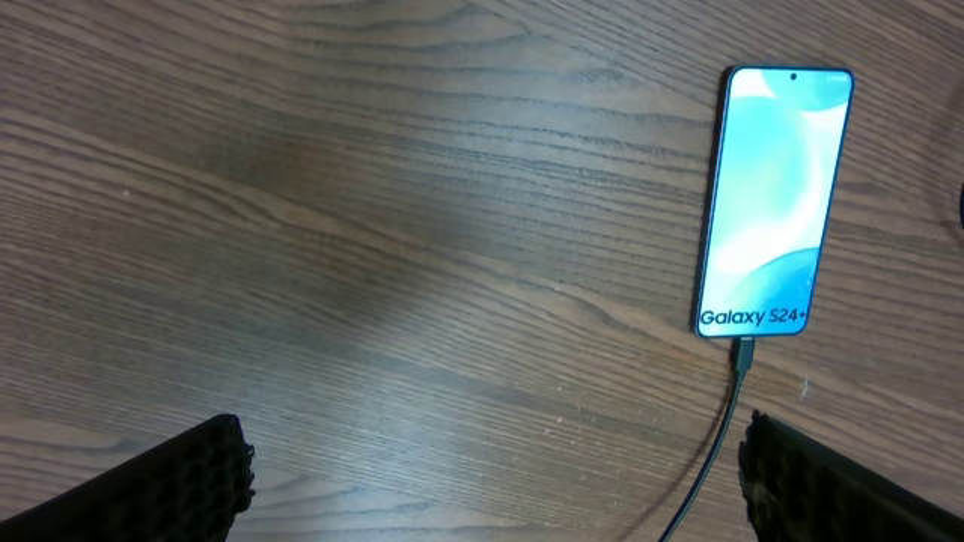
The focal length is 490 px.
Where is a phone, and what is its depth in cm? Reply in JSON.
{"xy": [785, 112], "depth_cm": 27.0}
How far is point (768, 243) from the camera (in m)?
0.29
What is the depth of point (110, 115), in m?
0.24
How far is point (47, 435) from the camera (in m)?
0.27
